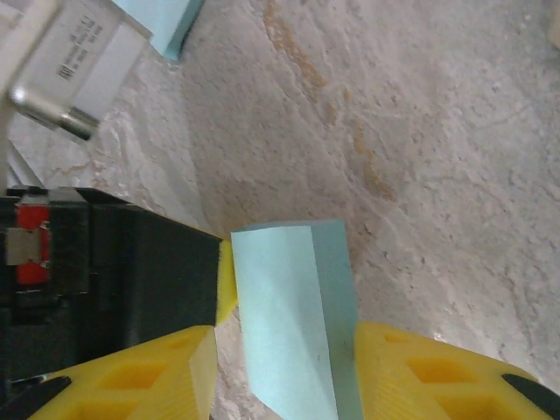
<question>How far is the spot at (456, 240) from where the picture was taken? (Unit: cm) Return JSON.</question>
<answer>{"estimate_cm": 11.7}</answer>
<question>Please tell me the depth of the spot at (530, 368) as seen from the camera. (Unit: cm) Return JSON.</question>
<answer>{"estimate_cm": 10.8}</answer>
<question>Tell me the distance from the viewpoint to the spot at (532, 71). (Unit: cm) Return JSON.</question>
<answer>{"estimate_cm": 10.1}</answer>
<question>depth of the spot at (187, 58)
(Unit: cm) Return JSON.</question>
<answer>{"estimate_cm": 18.6}</answer>
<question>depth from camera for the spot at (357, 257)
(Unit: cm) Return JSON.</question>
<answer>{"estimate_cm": 13.9}</answer>
